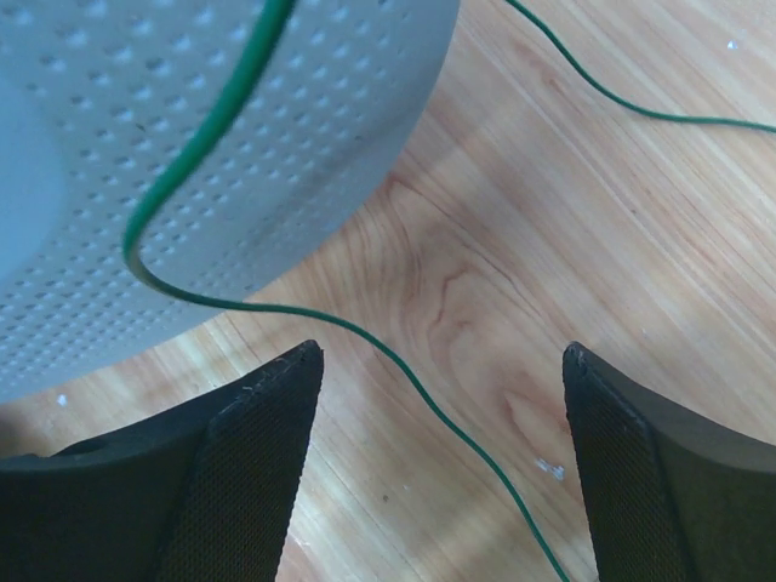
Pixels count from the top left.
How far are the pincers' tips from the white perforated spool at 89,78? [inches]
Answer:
4.1in
